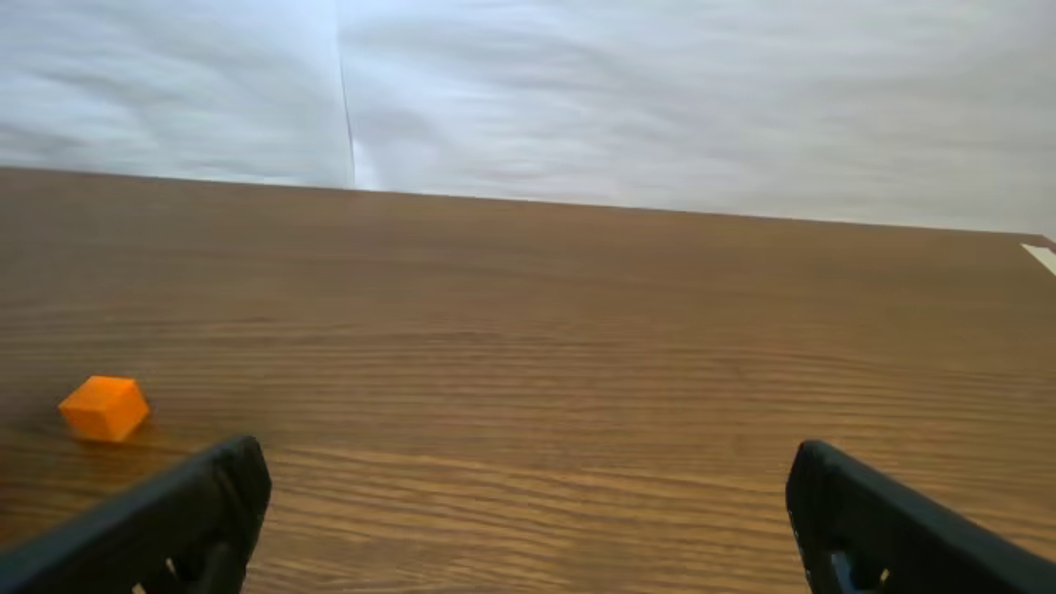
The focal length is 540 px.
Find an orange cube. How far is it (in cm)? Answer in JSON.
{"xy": [104, 410], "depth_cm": 30.5}
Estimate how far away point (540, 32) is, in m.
0.53
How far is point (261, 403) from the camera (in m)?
0.34
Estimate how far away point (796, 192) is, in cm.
60.1
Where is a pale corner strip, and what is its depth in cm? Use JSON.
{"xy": [1040, 253], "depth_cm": 57.7}
